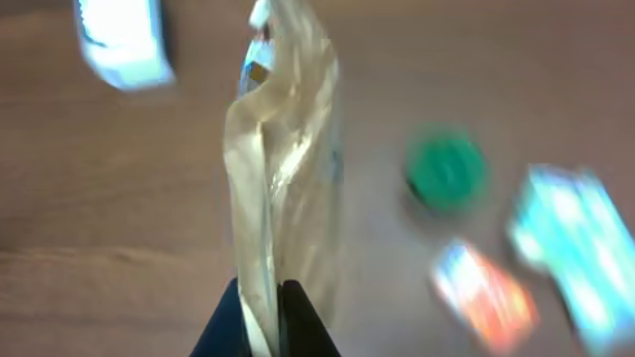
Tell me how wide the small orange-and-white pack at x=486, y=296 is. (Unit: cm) 6.2 cm
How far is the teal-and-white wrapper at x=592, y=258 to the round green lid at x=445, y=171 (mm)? 163 mm
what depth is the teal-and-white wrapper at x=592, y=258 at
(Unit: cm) 37.2 cm
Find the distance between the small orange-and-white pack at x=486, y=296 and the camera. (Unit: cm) 38.5 cm
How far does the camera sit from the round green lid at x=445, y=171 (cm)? 35.4 cm
